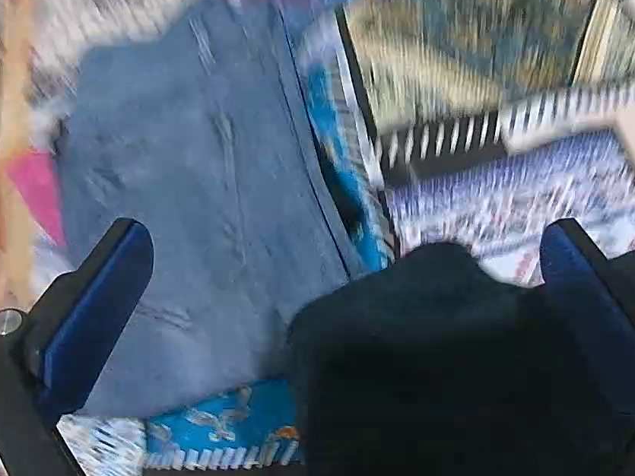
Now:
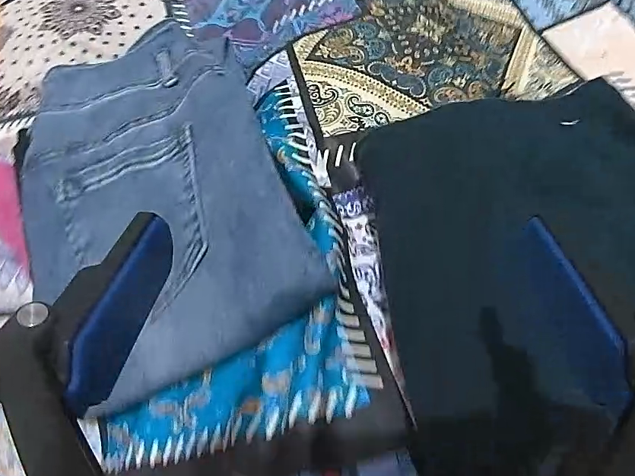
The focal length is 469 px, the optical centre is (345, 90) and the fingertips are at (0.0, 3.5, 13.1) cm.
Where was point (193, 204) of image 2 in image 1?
[231, 204]
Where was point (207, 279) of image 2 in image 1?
[244, 292]
